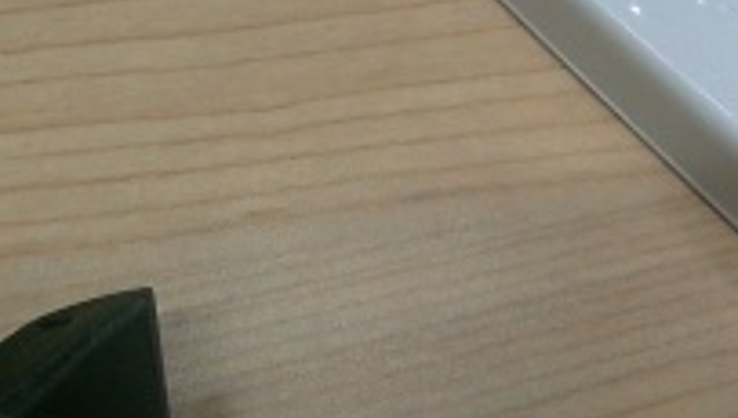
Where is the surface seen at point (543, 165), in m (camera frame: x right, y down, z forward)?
(0.026, -0.007, 0.118)

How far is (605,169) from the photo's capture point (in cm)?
11.6

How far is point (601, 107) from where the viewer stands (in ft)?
0.40

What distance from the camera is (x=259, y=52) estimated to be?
0.443ft

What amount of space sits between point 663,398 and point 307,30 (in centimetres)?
8.2

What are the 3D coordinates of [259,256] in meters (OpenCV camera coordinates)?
(-0.015, 0.007, 0.116)

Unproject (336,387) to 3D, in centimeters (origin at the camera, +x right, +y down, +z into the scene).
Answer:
(-0.4, 2.4, 10.5)

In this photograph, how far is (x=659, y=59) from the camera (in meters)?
0.12

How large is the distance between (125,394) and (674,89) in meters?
0.09

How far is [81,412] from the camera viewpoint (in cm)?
7.4

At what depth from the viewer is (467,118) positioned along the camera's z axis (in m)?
0.12

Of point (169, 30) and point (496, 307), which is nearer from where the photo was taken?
point (496, 307)

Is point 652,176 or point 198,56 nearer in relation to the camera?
point 652,176

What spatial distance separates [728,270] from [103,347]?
8.1 centimetres

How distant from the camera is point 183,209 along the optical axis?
0.12 meters

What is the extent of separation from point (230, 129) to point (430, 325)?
0.148ft

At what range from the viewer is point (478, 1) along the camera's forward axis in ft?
0.44

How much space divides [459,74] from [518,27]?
0.01 meters

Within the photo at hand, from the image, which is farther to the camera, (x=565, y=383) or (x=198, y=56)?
(x=198, y=56)

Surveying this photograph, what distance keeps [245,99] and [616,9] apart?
0.196ft

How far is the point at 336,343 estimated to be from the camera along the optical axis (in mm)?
108
